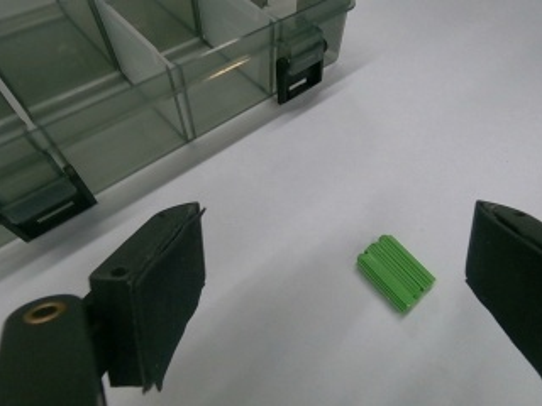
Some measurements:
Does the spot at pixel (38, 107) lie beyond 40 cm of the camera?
no

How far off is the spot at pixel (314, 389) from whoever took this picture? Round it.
12 cm

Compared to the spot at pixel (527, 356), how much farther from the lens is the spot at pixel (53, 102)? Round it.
11 cm

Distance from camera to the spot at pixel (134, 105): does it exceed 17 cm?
no

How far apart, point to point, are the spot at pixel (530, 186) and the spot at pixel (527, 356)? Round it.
12 cm

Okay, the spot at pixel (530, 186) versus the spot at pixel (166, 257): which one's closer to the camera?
the spot at pixel (166, 257)

